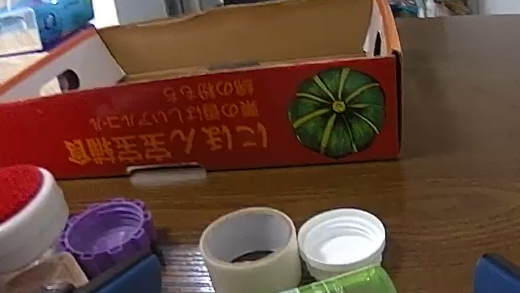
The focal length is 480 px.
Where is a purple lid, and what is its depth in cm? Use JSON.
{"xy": [96, 249], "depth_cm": 23.3}
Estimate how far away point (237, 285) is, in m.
0.203
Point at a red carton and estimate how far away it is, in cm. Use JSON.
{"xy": [286, 82], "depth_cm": 28.5}
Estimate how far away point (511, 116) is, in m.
0.347
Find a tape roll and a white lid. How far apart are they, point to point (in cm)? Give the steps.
Tape roll: at (247, 231), depth ≈ 23.0 cm
White lid: at (337, 240), depth ≈ 22.2 cm
Difference across the image ≈ 4.3 cm
Depth difference = 23.0 − 22.2 = 0.8 cm
Total distance = √(difference across the image² + depth difference²) = √(4.3² + 0.8²) = 4.4 cm
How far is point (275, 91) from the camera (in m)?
0.288
